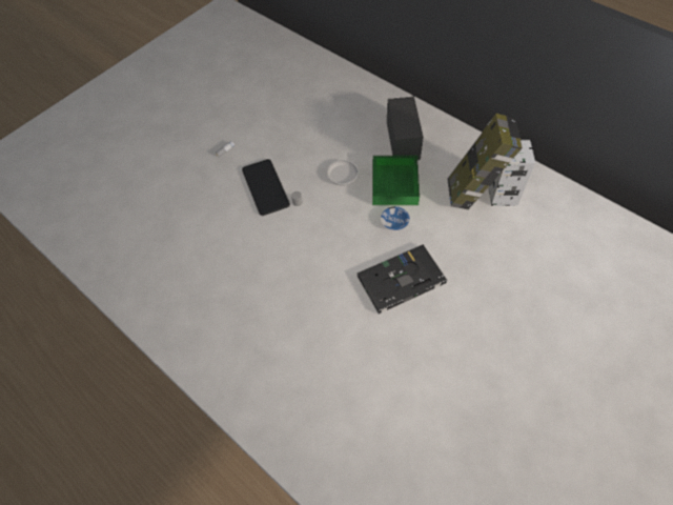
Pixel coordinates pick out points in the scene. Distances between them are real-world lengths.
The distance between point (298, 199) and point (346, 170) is 0.147 meters.
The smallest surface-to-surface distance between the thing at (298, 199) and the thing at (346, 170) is 0.080 meters.
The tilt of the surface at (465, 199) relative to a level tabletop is 90 deg.
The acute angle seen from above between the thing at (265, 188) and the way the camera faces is 18 deg.
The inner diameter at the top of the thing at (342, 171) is 0.069 meters.
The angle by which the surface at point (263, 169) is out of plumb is 90 deg.
